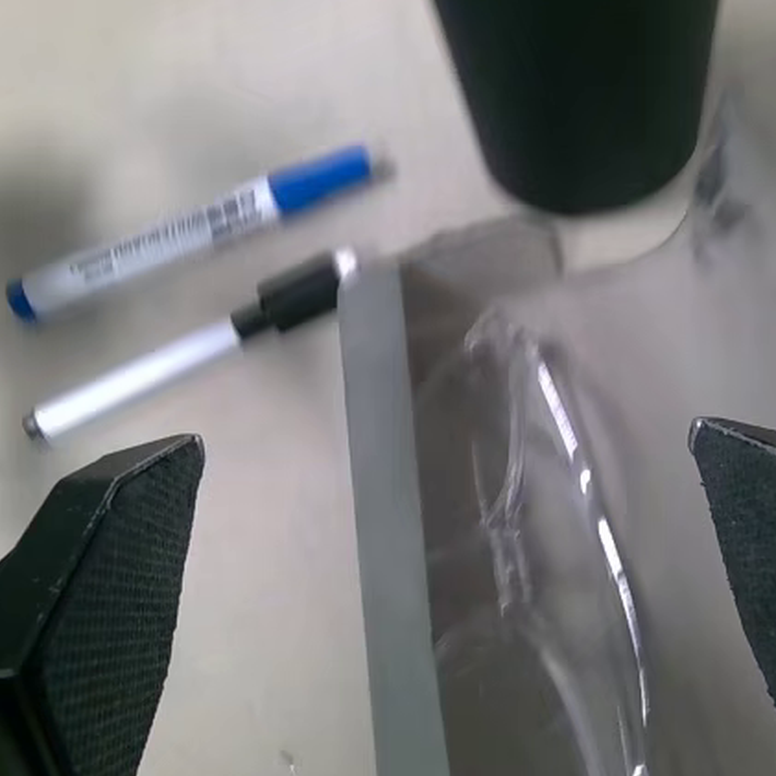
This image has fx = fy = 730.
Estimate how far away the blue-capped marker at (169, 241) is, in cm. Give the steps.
Physical span ≈ 12.9 cm
Edge pixels: (11, 307), (373, 156)
Span in pixels = √((373 - 11)² + (307 - 156)²) = 392 px
Distance = focal length × physical span / span in pixels = 730 × 12.9 / 392 = 24.0 cm
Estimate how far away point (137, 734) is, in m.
0.075
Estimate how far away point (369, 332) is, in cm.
15.4
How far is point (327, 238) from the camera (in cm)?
22.2
